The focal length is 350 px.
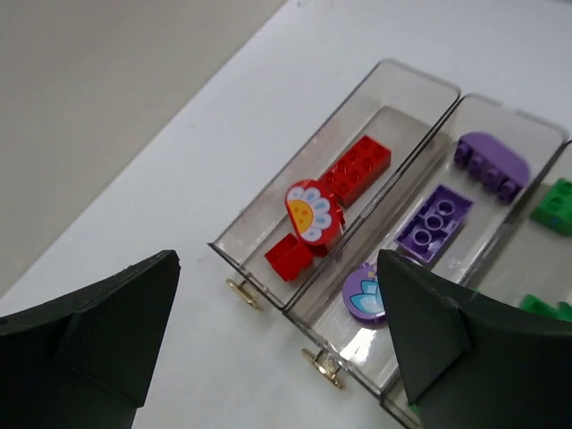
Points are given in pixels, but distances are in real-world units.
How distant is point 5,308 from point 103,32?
0.993 feet

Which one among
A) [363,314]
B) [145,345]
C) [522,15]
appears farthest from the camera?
[522,15]

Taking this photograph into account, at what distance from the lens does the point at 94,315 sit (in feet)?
0.283

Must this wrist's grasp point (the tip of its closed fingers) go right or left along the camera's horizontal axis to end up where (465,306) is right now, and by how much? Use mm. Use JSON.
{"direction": "right", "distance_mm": 48}

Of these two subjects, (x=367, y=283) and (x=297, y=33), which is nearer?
(x=367, y=283)

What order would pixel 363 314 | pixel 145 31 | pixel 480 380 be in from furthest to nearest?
pixel 145 31 → pixel 363 314 → pixel 480 380

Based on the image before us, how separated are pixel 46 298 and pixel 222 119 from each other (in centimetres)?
27.1

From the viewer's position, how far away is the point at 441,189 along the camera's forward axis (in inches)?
11.37

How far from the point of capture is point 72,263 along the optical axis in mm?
374

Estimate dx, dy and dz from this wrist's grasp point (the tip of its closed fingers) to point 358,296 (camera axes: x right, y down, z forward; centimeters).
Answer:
(5.8, 4.1, 11.0)

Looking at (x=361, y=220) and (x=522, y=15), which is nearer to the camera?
(x=361, y=220)

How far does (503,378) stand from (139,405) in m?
0.105

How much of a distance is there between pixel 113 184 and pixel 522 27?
0.478 metres

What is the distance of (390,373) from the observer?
10.36 inches

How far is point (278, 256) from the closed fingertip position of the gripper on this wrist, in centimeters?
14.6

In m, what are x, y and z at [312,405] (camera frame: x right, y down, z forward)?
(0.018, 0.144, 0.269)

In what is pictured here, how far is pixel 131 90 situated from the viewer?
36.5cm

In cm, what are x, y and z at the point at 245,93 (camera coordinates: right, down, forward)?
(-5.1, -15.0, 41.4)

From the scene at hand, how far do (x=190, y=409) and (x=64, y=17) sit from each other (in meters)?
0.340

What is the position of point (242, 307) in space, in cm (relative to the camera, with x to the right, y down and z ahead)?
(-4.1, 7.9, 31.2)

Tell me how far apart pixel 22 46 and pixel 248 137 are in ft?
0.677

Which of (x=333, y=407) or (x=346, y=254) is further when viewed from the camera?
(x=346, y=254)

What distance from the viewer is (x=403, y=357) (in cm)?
11.3

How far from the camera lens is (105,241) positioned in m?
0.375

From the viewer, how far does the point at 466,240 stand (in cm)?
28.9

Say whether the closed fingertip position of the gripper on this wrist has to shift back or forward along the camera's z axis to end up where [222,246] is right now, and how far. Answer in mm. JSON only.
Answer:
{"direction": "forward", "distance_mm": 138}

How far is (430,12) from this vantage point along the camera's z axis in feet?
1.308
